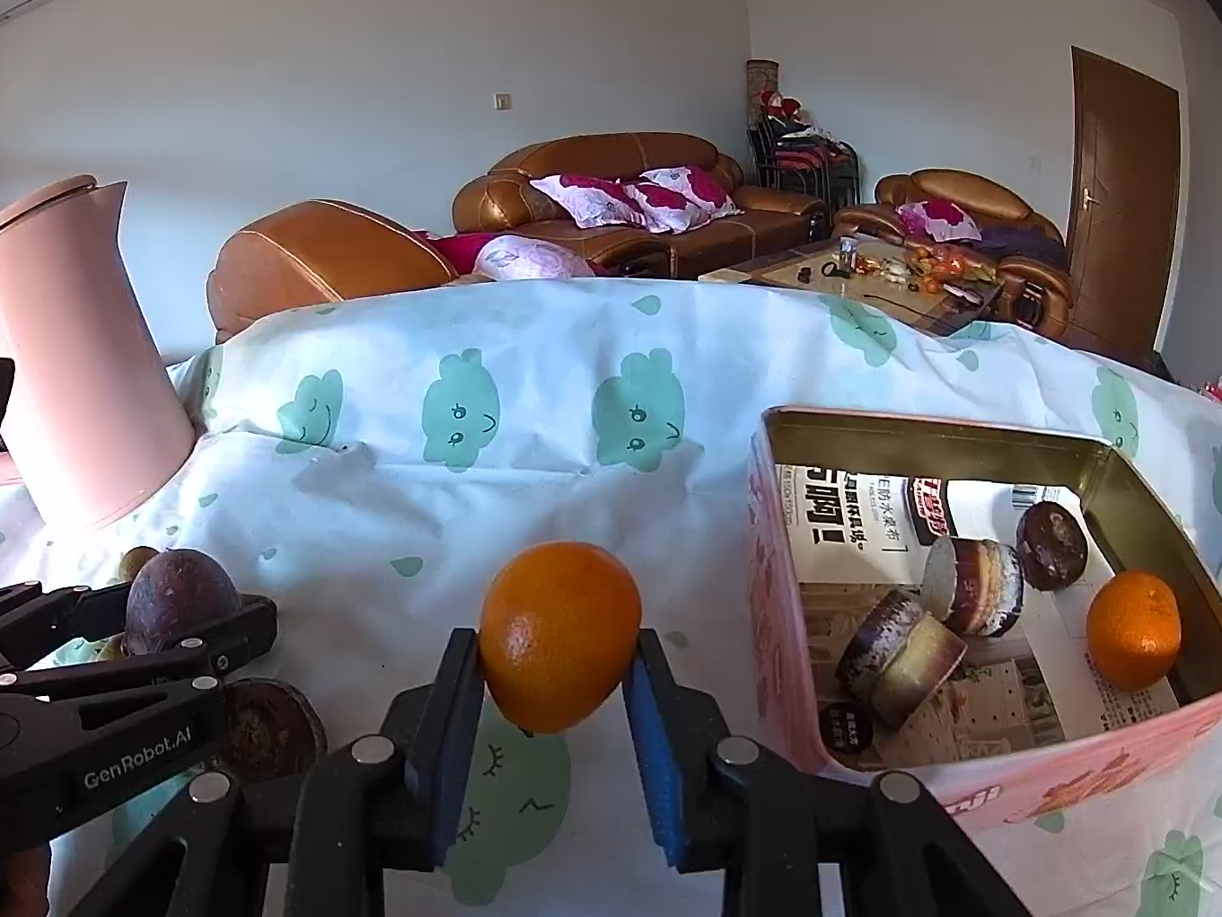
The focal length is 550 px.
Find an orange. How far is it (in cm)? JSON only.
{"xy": [559, 623], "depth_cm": 10.8}
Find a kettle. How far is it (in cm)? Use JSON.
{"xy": [95, 433], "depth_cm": 25.2}
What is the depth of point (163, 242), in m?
1.563
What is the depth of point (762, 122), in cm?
303.5
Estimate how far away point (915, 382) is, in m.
0.210
